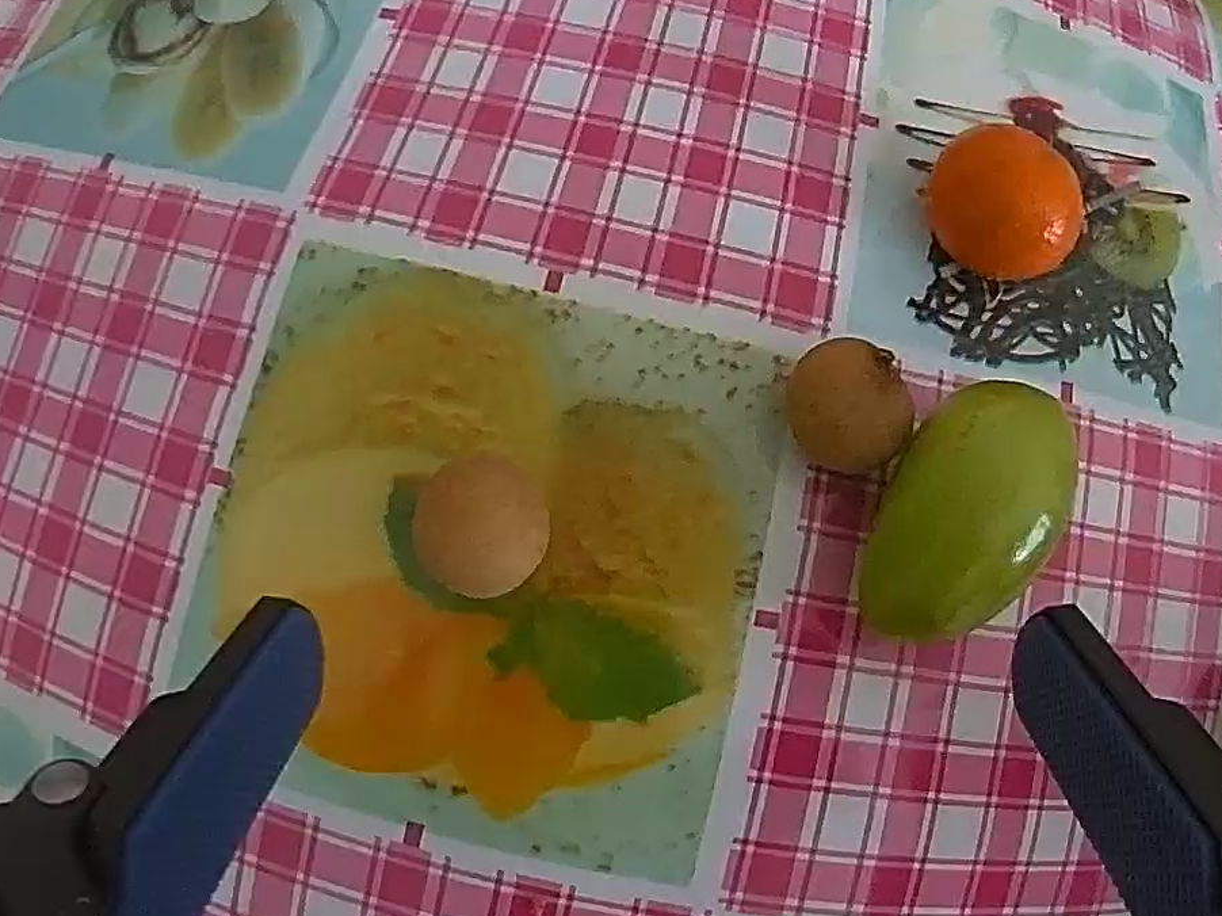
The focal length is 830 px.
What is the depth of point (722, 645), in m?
0.158
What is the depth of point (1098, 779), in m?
0.080
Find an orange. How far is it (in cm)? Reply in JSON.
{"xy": [1003, 198], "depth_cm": 16.7}
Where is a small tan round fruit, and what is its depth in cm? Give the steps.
Pixel: (846, 400)
Edges: (820, 343), (874, 468)
Apparent size = √((874 - 820)² + (468 - 343)²) = 136 px
Real size ≈ 2.6 cm
Depth = focal length · real size / apparent size = 830 · 2.6 / 136 = 15.9 cm
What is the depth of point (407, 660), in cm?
15.1
